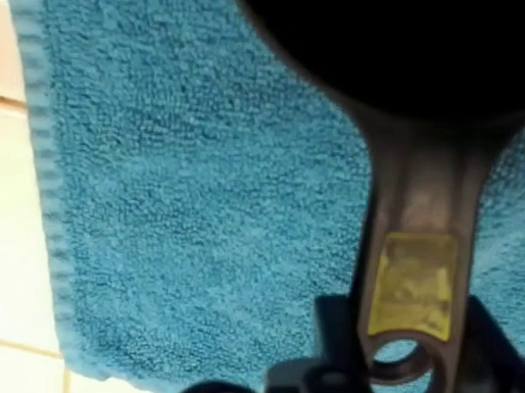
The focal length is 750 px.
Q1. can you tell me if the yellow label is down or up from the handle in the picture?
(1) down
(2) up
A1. (1)

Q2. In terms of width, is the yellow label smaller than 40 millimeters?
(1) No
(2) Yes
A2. (2)

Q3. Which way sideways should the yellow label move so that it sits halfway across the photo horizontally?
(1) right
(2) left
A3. (2)

